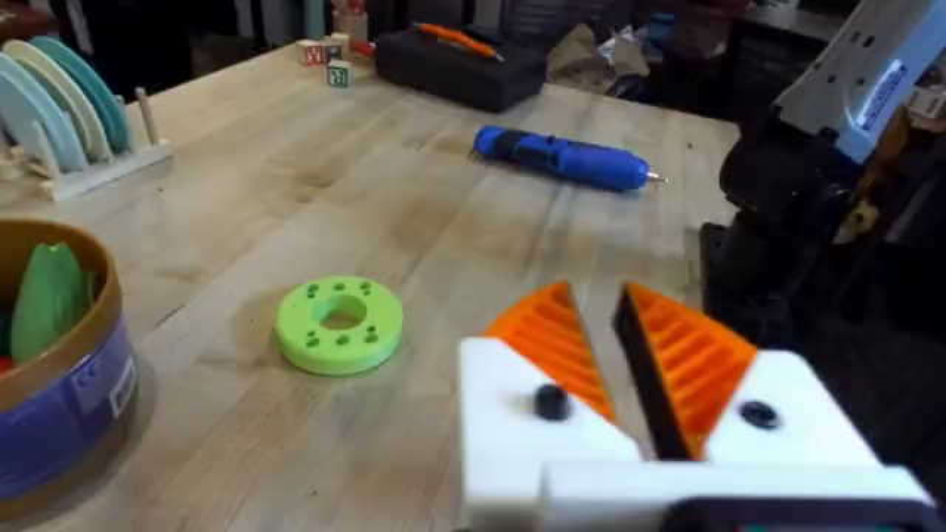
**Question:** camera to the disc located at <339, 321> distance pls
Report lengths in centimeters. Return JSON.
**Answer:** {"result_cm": 39.8}

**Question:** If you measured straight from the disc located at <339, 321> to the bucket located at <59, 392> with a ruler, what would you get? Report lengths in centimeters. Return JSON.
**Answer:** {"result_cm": 18.5}

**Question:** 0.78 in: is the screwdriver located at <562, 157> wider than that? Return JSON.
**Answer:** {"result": true}

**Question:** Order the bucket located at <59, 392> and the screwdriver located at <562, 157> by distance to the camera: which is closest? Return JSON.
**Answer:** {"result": "bucket"}

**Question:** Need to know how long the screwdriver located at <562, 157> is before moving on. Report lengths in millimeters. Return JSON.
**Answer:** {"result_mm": 234}

